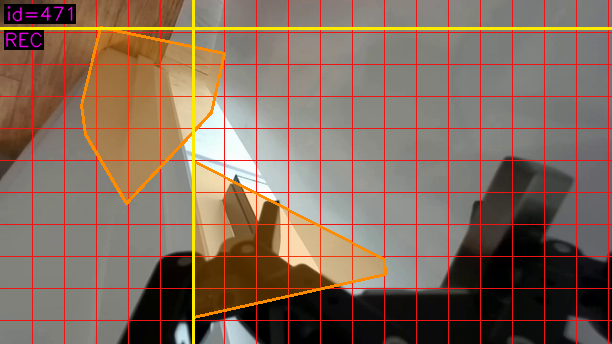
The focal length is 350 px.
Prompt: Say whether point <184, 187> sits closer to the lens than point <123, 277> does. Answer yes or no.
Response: no

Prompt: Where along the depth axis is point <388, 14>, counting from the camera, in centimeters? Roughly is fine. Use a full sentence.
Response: From where the picture was taken, point <388, 14> is about 31 centimeters away.

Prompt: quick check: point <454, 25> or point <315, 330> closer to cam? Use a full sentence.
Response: When point <454, 25> and point <315, 330> are compared by distance to the camera, the closer is point <315, 330>.

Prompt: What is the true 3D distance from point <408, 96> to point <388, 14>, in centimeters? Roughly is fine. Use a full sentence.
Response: In the real scene, point <408, 96> and point <388, 14> are separated by 8 centimeters, point to point.

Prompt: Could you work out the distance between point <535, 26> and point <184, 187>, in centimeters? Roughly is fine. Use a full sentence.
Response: The 3D distance between point <535, 26> and point <184, 187> comes to 32 centimeters.

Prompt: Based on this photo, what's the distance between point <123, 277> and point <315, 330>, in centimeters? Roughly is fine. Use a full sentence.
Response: In the real scene, point <123, 277> and point <315, 330> are separated by 19 centimeters, point to point.

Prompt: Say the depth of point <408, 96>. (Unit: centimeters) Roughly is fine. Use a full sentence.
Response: Point <408, 96> is at a depth of 28 centimeters.

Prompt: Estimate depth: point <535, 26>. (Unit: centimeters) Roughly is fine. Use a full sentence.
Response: The range from the camera to point <535, 26> is 20 centimeters.

